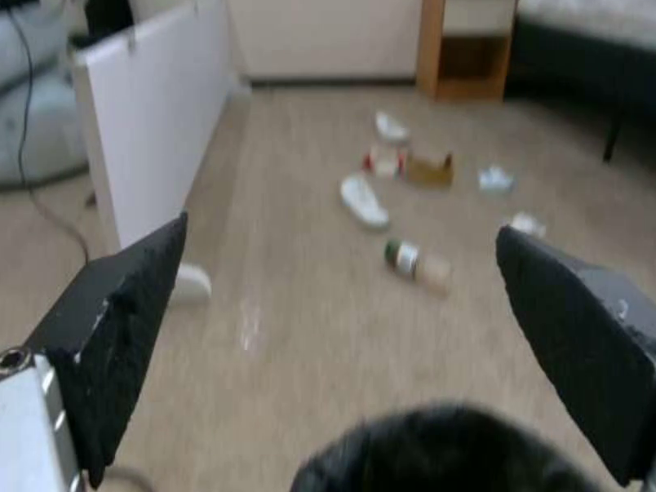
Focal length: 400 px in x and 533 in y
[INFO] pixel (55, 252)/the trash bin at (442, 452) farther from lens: pixel (55, 252)
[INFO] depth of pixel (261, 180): 139.6 cm
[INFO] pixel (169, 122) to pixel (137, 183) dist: 28.0 cm
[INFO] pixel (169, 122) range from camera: 105.9 cm
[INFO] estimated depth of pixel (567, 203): 132.2 cm
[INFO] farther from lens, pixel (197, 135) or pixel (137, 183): pixel (197, 135)
